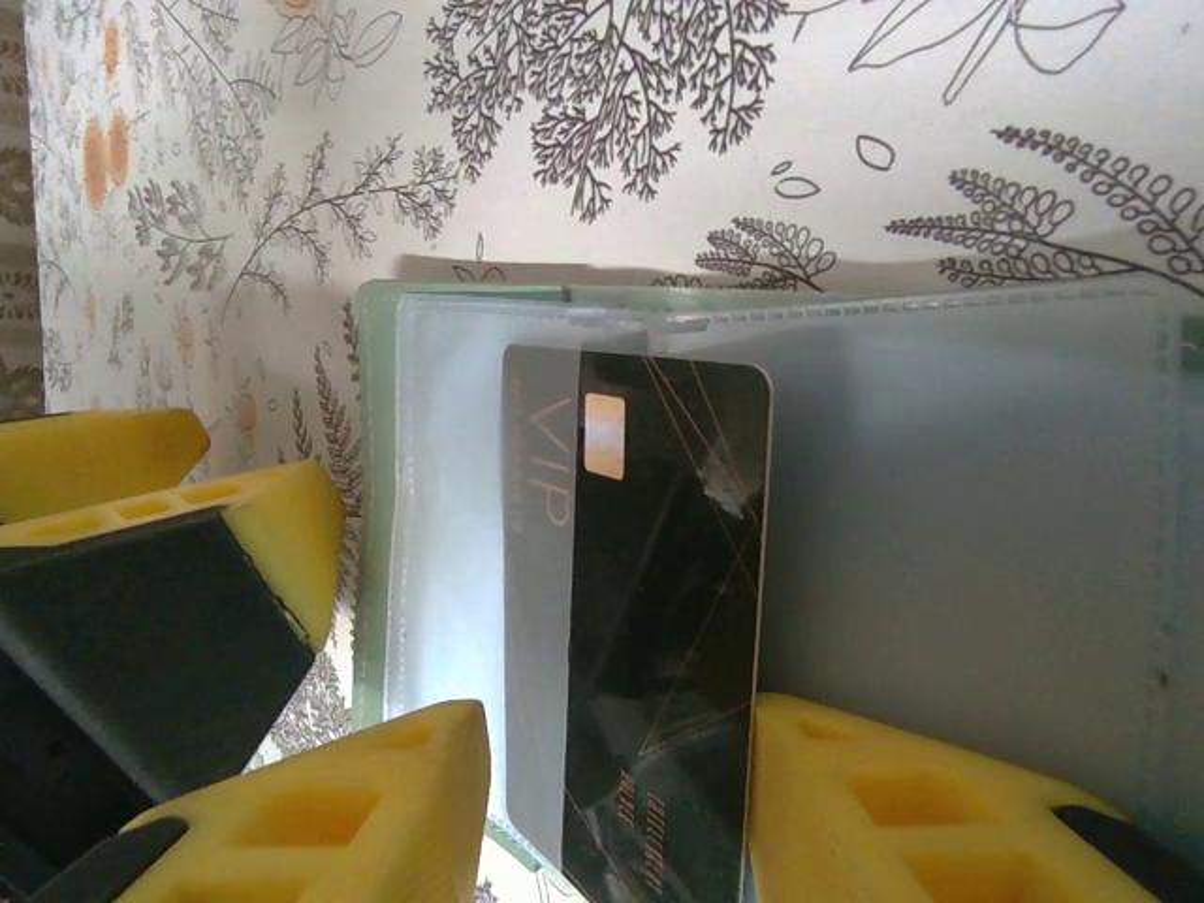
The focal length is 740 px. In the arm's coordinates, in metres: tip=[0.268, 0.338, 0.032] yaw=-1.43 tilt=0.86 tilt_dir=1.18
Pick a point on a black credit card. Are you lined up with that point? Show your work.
Black credit card: pixel (649, 621)
Where the gripper would land if it went straight down: (658, 712)
Gap right in the image ≈ -0.001 m
Gap up in the image ≈ 0.012 m
Image right, in the arm's axes = (cos(yaw), sin(yaw)) = (cos(-1.43), sin(-1.43)) = (0.140, -0.990)
Image up, in the arm's axes = (-sin(yaw), cos(yaw)) = (0.990, 0.140)
Move = gap right · image right + gap up · image up = -0.001 · (0.140, -0.990) + 0.012 · (0.990, 0.140) = (0.012, 0.003) m
Target = tip + move = (0.268, 0.338) + (0.012, 0.003) = (0.280, 0.341) m
Distance to move = √(0.012² + 0.003²) = 0.012 m
Lined up (within 0.02 m)? 0.012 < 0.02, so yes
